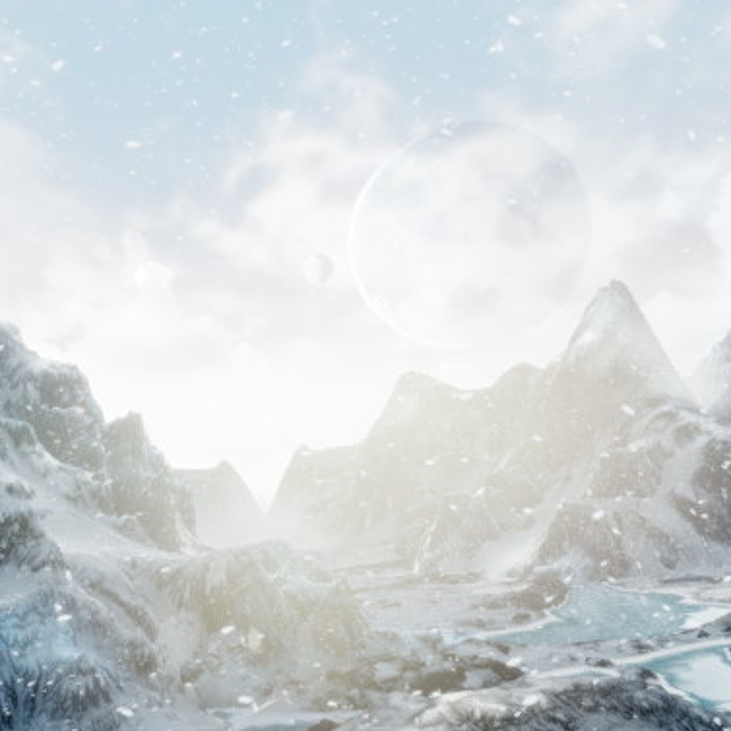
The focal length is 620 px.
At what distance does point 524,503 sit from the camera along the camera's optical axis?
2598 inches

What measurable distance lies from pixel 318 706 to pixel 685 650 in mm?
14875

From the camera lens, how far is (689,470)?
55.4m

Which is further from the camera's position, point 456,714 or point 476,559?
point 476,559

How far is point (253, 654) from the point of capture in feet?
75.8

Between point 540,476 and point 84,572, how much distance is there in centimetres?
5547

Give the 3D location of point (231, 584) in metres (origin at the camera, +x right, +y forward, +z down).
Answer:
(-5.61, 25.25, 9.22)

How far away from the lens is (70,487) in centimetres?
3417

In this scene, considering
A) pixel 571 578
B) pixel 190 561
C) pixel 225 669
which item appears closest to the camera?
pixel 225 669

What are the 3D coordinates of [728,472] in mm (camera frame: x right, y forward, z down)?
(30217, 53122, 9135)

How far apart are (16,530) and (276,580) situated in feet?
35.3

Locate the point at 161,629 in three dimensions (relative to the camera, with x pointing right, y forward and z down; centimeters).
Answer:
(-767, 2252, 997)

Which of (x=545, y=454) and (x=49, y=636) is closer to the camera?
(x=49, y=636)

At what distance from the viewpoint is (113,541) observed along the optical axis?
29819mm

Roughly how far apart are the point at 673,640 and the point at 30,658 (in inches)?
940

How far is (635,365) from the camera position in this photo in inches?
2905

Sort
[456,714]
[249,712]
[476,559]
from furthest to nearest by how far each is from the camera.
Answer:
1. [476,559]
2. [249,712]
3. [456,714]

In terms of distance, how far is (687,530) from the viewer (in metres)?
50.0

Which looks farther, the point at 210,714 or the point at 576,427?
the point at 576,427

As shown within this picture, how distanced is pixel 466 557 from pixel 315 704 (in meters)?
40.5

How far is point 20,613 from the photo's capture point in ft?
55.7

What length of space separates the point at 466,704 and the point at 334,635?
37.2ft

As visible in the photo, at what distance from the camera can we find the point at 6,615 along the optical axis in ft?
55.4
